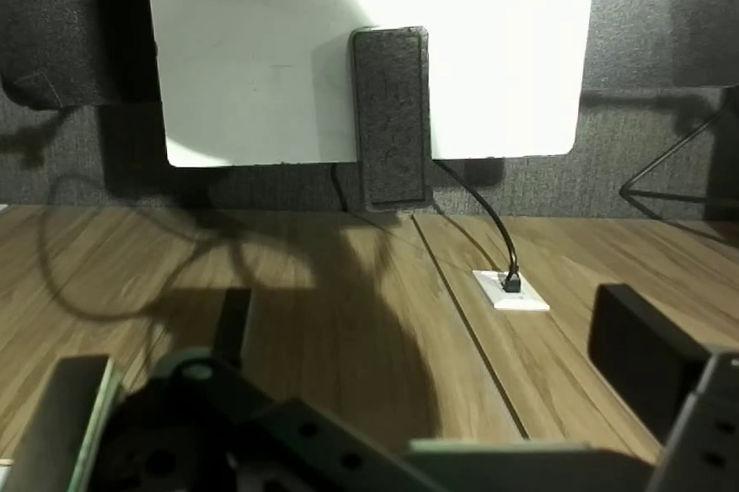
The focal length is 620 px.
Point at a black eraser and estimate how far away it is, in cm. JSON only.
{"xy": [393, 110], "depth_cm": 43.5}
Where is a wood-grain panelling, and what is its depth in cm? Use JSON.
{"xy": [360, 295], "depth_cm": 100.2}
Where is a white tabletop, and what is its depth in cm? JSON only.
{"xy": [250, 101], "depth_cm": 45.2}
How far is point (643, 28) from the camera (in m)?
0.47
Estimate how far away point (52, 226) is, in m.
1.33
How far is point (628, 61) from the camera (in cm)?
47.8
